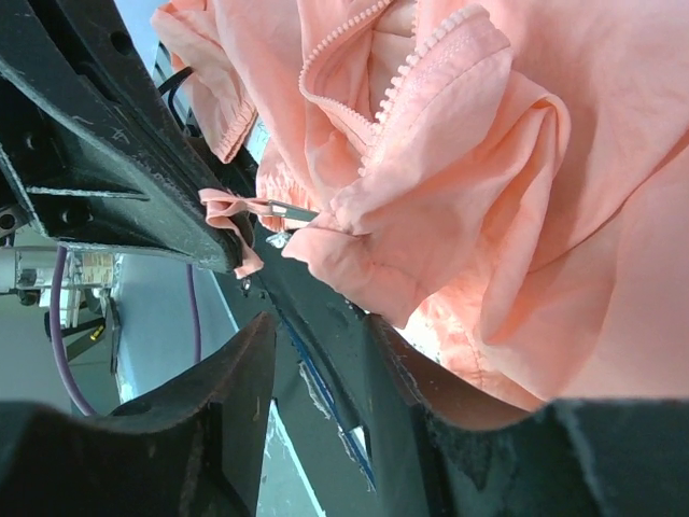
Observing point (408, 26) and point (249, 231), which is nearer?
point (249, 231)

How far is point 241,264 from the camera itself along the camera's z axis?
15.7cm

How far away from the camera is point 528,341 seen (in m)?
0.159

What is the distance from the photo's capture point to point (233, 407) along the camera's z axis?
7.7 centimetres

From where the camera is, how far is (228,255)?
0.151 m

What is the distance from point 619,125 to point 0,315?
263.7 centimetres

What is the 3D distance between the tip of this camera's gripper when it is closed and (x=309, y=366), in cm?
16.8

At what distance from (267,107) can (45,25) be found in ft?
0.509

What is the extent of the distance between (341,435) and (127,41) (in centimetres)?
23.1

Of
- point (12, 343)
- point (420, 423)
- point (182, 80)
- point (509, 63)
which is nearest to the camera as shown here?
point (420, 423)

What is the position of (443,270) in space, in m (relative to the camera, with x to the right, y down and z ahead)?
(0.033, 0.004, 0.158)

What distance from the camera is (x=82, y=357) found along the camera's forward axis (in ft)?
7.524

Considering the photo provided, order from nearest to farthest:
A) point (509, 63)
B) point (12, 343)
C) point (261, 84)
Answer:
point (509, 63) < point (261, 84) < point (12, 343)

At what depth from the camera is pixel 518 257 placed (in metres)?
0.155

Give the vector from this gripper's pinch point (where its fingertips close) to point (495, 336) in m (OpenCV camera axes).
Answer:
(0.061, 0.007, 0.015)

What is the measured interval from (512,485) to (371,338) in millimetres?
80

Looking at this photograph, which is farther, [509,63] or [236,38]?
[236,38]

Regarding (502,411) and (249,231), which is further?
(249,231)

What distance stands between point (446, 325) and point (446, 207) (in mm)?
91

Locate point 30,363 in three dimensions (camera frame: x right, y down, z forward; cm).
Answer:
(-146.0, 48.9, 206.7)

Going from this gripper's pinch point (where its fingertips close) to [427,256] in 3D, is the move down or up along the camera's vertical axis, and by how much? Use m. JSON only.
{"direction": "up", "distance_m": 0.021}

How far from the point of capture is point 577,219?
166 millimetres

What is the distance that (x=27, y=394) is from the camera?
6.533 feet

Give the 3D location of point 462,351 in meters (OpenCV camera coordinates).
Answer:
(0.054, 0.043, 0.215)

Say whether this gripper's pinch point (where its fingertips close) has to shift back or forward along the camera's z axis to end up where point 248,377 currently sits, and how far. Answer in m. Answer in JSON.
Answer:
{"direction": "back", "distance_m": 0.056}

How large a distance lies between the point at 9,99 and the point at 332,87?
0.524 ft

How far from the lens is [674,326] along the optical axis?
12.9 cm
